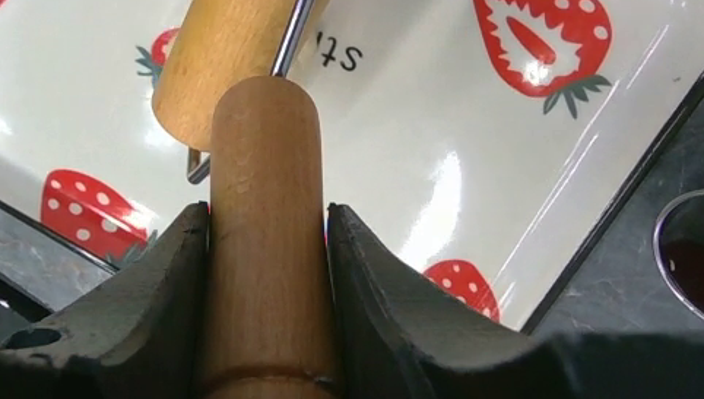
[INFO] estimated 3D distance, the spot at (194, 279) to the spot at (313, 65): 19.6 cm
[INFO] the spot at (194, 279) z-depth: 10.5 cm
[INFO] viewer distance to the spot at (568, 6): 25.6 cm
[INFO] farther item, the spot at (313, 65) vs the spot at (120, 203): the spot at (120, 203)
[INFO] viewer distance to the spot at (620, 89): 26.4 cm
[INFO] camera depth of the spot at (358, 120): 29.2 cm
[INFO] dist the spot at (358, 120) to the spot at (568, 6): 9.9 cm
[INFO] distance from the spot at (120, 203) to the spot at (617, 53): 25.3 cm
